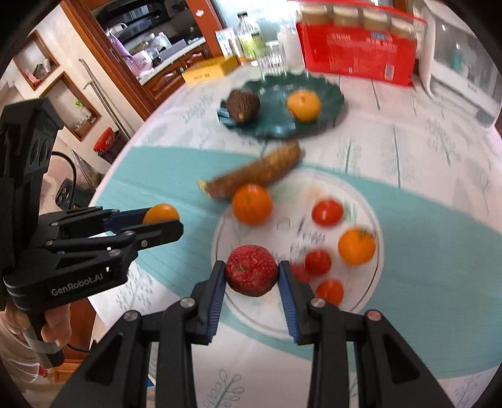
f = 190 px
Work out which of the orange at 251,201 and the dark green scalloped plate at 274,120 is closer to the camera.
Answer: The orange
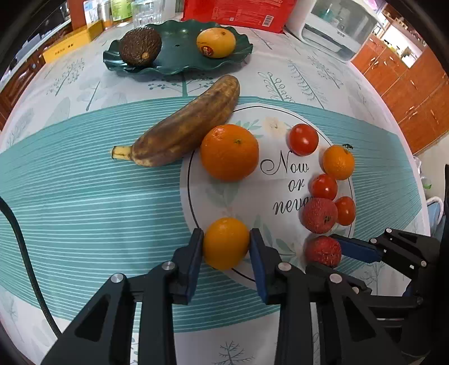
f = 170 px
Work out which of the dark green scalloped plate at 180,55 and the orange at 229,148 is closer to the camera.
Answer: The orange
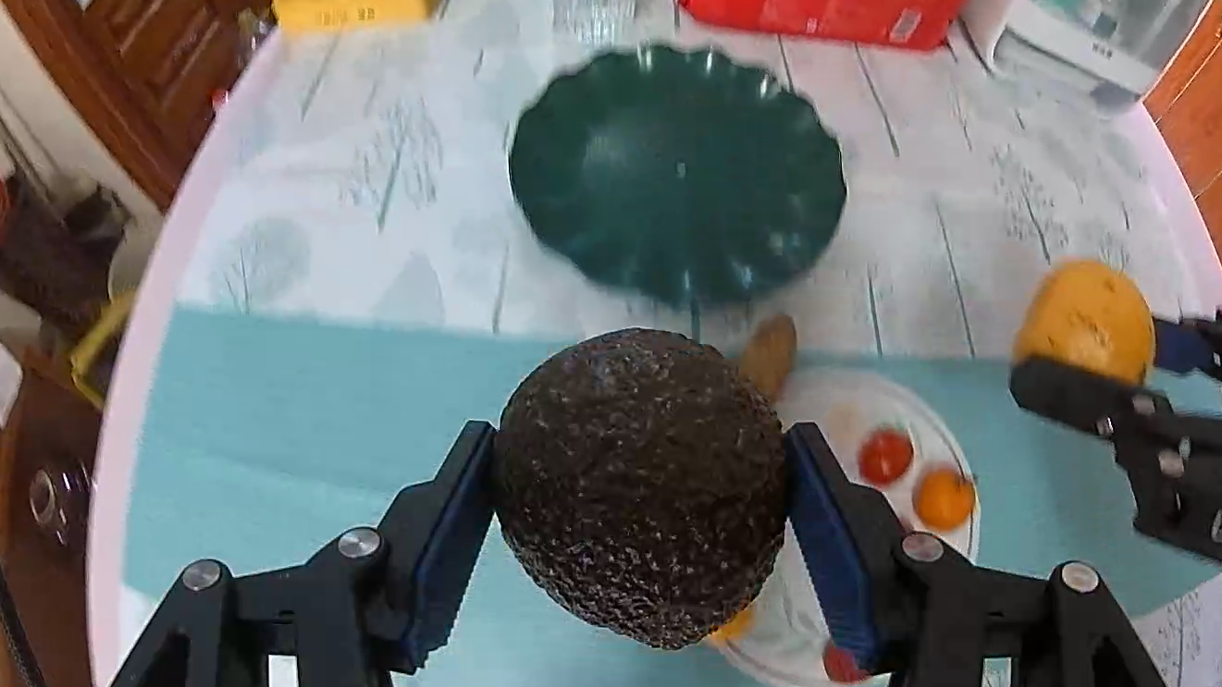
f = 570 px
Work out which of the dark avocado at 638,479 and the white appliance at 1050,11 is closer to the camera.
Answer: The dark avocado
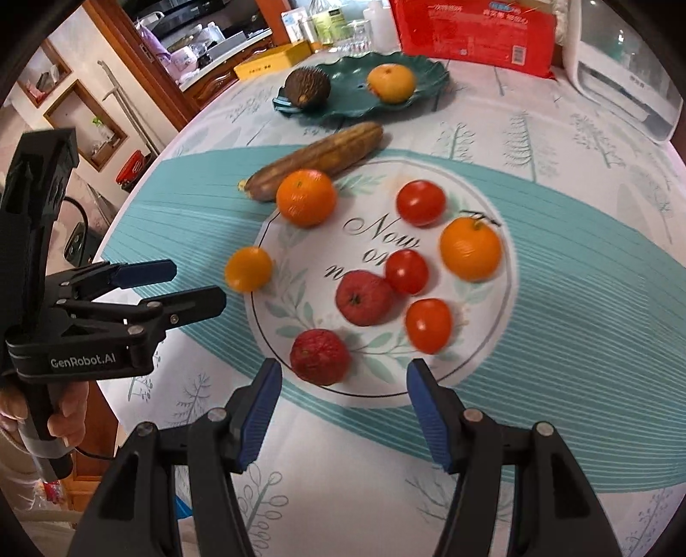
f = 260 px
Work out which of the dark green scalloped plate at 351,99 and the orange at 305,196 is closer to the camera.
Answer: The orange
